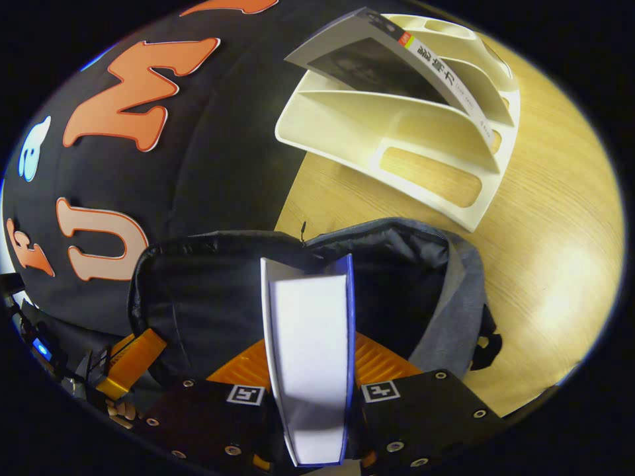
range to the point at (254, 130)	47 cm.
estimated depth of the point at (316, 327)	9 cm.
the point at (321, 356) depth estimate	8 cm.
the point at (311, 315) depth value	9 cm.
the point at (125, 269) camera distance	45 cm.
